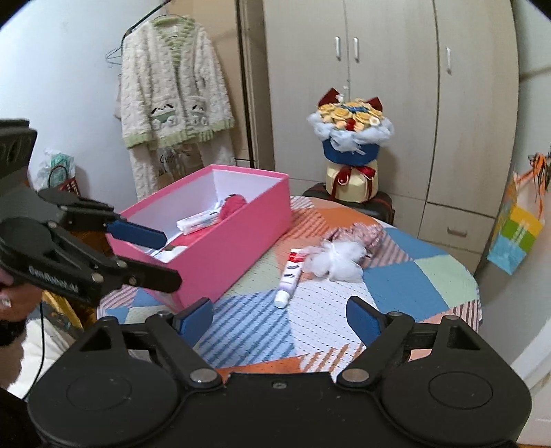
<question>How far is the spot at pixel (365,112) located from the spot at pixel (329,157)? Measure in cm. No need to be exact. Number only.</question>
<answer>19</answer>
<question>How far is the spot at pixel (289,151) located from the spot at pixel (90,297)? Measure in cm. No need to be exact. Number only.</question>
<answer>108</answer>
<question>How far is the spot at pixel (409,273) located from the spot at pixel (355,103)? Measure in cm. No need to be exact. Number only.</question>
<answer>60</answer>
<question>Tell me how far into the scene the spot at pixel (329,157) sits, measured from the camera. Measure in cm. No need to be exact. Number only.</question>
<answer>80</answer>
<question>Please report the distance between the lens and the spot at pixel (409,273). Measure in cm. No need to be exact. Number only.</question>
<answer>39</answer>
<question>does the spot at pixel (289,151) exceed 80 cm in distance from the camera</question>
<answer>Yes.</answer>
